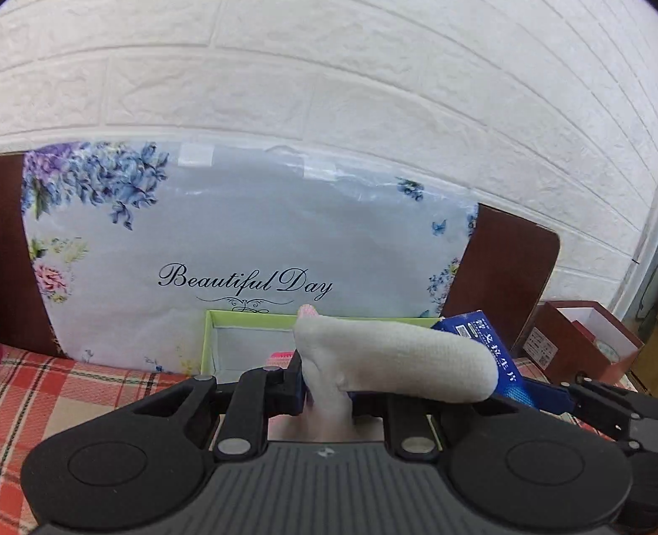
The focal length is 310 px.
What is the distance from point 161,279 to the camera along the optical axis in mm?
268

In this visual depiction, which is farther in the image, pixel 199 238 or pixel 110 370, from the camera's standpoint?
pixel 110 370

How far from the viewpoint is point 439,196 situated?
0.989ft

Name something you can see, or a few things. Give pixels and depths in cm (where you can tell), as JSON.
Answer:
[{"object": "plaid tablecloth", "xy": [78, 382], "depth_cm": 25.5}, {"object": "soft white sock", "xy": [392, 360]}]

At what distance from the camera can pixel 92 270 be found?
0.241 m

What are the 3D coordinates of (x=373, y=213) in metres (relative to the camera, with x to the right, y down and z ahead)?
(0.042, -0.051, 0.291)

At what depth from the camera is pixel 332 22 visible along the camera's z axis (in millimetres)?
215

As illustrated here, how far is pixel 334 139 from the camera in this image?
0.272m

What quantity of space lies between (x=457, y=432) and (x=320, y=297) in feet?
0.853

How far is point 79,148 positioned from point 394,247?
325 millimetres

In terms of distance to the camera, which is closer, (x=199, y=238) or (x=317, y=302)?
(x=199, y=238)

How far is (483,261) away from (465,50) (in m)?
0.252

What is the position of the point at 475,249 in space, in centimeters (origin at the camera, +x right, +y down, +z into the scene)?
(17.5, -2.2, 34.5)

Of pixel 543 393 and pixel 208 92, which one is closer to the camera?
pixel 543 393

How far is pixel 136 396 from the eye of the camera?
271 mm

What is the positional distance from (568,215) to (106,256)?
2.053ft

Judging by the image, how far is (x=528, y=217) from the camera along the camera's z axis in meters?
0.371

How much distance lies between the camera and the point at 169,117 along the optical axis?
0.225 m
